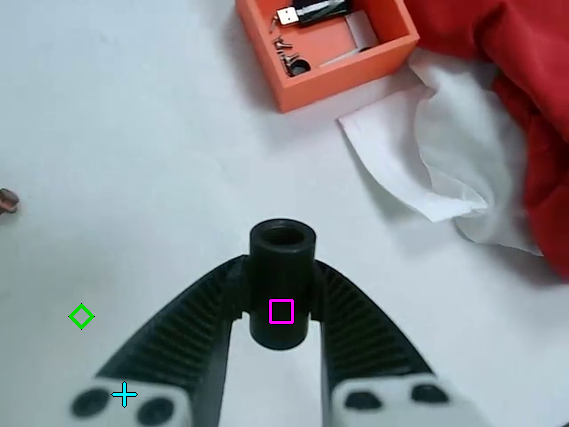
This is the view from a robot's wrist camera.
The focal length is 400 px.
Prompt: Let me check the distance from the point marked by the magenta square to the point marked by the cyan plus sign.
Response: Roughly 2.5 in.

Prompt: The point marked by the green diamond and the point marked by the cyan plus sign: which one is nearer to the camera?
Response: The point marked by the cyan plus sign is the nearer one.

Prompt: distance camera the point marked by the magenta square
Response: 5.2 in, roughly.

